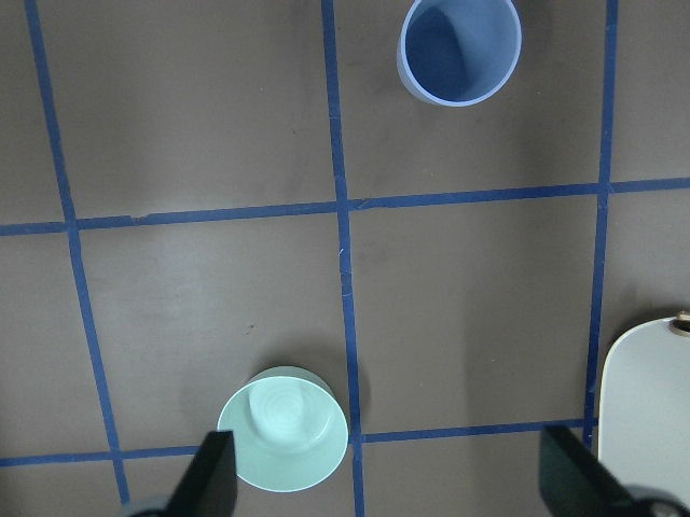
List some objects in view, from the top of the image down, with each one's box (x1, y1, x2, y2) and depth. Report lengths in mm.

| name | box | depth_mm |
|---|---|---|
| blue plastic cup | [397, 0, 522, 107] | 412 |
| white plastic cutting board | [598, 319, 690, 506] | 506 |
| light green bowl | [218, 366, 348, 492] | 501 |

